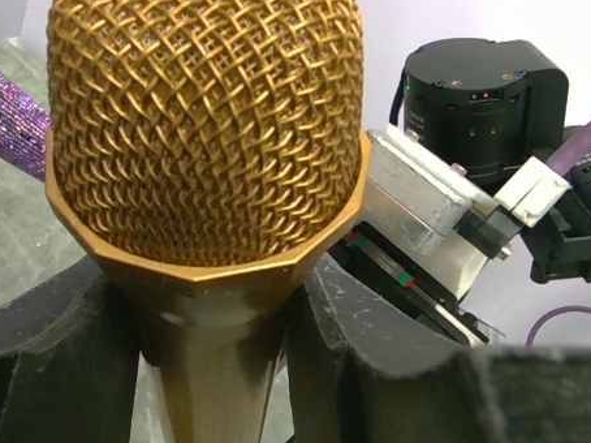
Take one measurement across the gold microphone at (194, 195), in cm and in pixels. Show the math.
Actual size ~ 4.4 cm
Edges: (47, 195), (362, 195)
Size in pixels = 362 - 47 = 315 px
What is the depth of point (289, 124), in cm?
6.5
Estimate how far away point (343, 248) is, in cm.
22.6
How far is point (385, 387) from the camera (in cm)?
4.6
